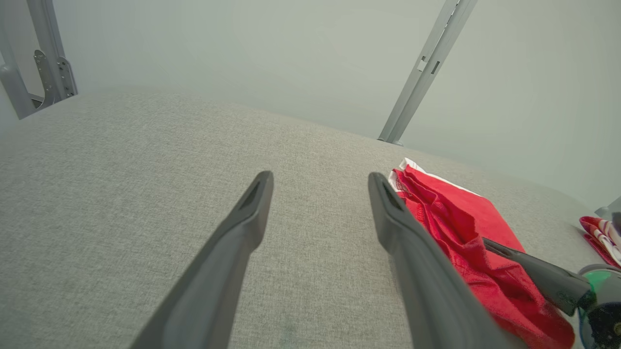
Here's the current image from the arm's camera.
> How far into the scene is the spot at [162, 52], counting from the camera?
642 mm
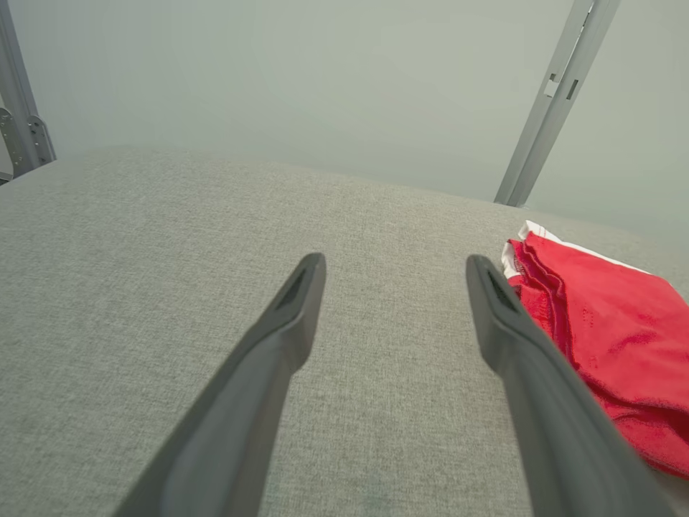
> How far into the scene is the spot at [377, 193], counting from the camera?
395 mm
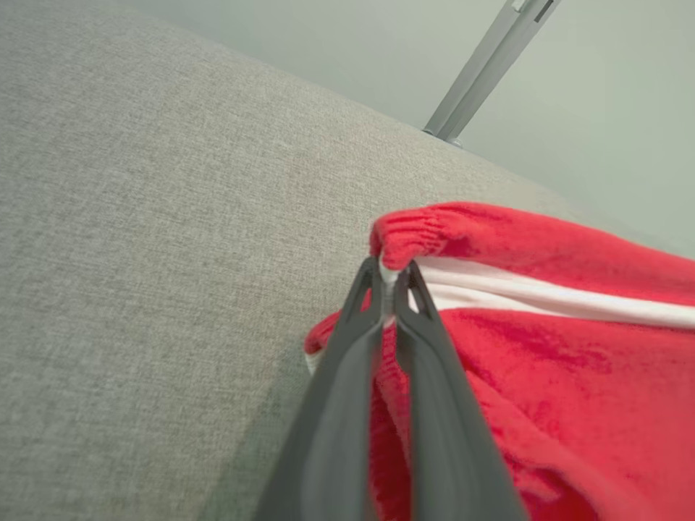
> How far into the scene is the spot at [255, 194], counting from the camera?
184 mm
